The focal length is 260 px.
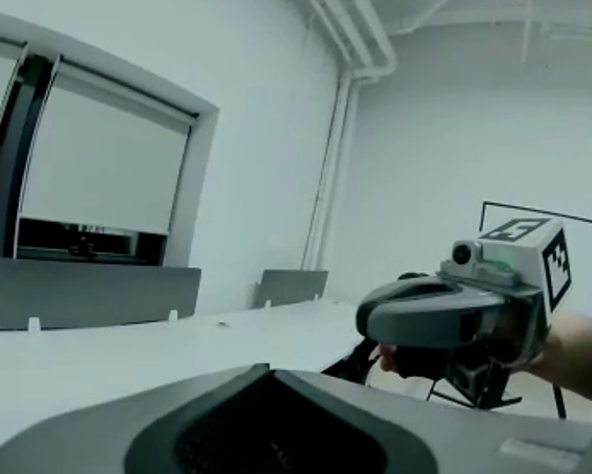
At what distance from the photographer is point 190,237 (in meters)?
1.183

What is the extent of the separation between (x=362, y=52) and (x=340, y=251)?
1677 millimetres

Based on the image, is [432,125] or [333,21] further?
[432,125]

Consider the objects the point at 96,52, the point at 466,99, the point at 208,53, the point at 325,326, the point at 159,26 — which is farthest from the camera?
the point at 466,99

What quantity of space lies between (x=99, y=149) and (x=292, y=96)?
1260 mm

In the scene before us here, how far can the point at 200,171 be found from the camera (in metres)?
1.191

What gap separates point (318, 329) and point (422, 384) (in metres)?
1.196

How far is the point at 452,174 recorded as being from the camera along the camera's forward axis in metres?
1.874

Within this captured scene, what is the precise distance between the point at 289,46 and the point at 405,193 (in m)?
1.410

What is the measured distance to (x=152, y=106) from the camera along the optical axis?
1046 mm

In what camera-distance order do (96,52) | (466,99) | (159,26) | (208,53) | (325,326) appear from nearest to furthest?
(96,52), (159,26), (208,53), (325,326), (466,99)

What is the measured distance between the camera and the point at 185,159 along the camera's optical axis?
50.00 inches

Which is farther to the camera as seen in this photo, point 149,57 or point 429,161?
point 429,161

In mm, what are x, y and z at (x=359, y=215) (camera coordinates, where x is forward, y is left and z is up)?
(2221, -547, 185)

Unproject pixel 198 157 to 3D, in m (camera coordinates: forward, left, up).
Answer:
(1.209, 0.482, 0.403)

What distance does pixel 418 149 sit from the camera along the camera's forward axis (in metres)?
2.018

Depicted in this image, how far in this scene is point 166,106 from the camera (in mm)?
1092

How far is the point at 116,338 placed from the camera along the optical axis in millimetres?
770

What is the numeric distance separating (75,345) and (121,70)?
1.075 meters

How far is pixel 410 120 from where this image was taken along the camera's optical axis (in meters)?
2.064

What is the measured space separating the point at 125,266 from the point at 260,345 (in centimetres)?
64.8

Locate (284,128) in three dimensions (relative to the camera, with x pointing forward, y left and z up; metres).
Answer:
(1.634, 0.070, 0.717)
